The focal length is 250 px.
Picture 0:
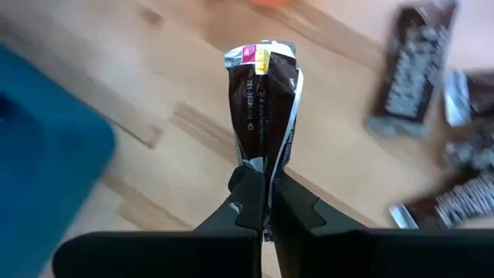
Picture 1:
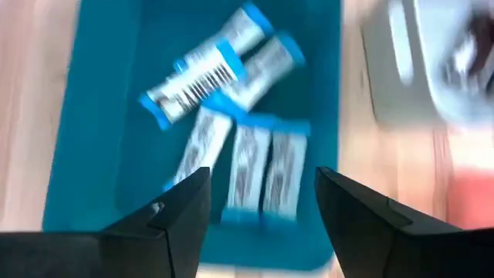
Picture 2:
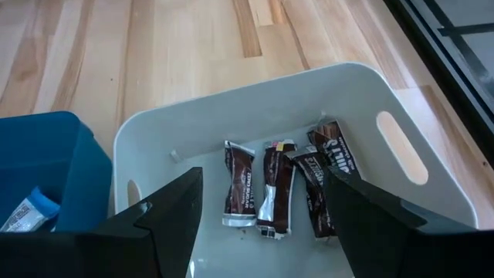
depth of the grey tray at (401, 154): 19 cm
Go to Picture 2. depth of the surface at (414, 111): 26 cm
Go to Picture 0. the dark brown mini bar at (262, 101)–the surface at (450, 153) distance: 14 cm
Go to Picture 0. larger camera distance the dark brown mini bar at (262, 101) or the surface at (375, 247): the dark brown mini bar at (262, 101)
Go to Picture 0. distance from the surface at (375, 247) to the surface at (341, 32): 17 cm
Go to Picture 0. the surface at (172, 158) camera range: 19 cm
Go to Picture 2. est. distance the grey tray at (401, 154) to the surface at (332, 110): 7 cm
